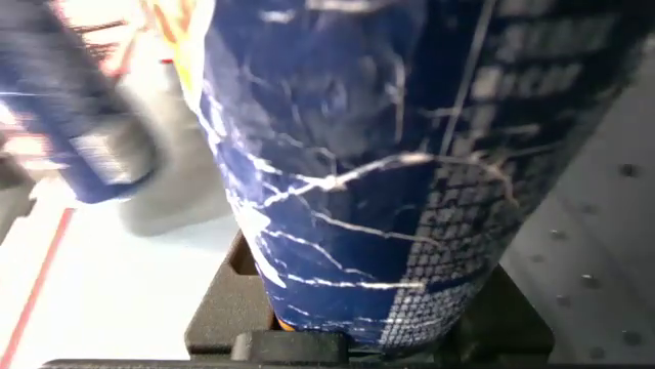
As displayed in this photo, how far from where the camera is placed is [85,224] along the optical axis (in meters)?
0.243

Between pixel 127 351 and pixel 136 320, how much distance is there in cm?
1.7

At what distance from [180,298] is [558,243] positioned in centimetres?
22.0

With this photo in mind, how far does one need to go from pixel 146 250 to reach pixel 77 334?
59 mm

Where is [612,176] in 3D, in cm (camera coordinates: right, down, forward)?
(12.4, -0.3, 14.2)

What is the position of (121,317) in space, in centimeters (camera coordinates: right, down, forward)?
(-12.4, 8.1, 20.1)

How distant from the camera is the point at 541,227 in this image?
18.6 cm

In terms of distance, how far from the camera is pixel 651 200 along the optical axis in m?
0.130

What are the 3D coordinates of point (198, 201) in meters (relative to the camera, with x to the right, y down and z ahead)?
(-0.097, 0.013, 0.253)

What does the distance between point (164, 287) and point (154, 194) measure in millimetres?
79

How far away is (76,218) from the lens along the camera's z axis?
247 millimetres

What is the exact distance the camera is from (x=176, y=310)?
0.203 m

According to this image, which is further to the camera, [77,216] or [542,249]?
[77,216]

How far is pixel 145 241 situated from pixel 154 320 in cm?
5.8

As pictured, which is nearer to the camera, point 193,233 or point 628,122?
point 628,122

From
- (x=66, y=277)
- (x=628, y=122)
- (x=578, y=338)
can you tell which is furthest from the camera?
(x=66, y=277)

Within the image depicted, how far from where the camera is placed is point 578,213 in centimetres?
16.1

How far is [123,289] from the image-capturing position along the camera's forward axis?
0.212 metres

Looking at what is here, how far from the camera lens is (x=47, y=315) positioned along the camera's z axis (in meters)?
0.204

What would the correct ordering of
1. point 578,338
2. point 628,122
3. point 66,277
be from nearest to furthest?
point 628,122 < point 578,338 < point 66,277

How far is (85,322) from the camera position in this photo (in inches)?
7.84

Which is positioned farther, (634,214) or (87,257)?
(87,257)

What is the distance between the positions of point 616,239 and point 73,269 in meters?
0.308
